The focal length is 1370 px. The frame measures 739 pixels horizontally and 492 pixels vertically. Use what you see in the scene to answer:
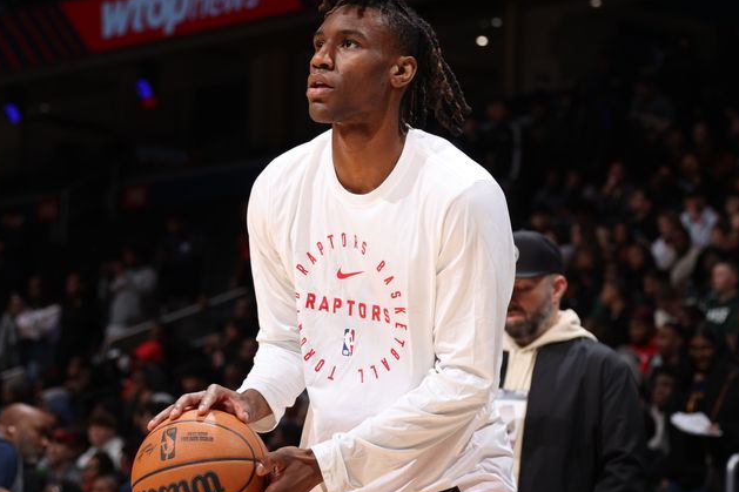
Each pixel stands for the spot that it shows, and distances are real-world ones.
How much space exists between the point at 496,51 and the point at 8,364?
9.58 m

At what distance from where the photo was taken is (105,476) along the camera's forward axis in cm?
825

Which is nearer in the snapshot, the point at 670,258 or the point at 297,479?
the point at 297,479

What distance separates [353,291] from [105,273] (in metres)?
14.2

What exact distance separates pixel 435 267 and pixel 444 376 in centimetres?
26

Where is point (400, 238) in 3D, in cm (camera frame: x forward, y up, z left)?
(309, 2, -7)

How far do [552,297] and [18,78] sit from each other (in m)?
18.5

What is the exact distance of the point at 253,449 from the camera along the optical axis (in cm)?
285

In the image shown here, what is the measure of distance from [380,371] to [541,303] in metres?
1.75

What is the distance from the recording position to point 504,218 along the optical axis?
10.1 ft

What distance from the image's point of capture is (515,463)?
4.58 metres

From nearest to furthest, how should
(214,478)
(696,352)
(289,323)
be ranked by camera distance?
1. (214,478)
2. (289,323)
3. (696,352)

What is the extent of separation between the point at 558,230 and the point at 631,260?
114cm

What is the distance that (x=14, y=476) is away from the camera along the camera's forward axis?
6.28 meters

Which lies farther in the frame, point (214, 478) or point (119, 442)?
point (119, 442)

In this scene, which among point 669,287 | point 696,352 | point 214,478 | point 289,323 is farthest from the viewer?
point 669,287

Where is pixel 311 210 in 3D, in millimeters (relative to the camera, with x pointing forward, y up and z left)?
(3238, 83, 136)

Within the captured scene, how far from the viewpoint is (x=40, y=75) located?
21638 millimetres

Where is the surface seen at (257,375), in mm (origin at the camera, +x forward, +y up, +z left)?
(3211, -303, 262)

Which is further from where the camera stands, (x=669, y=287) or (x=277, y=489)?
(x=669, y=287)

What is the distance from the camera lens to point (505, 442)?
3.22m

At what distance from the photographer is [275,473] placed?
2850mm

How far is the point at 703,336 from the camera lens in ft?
27.5
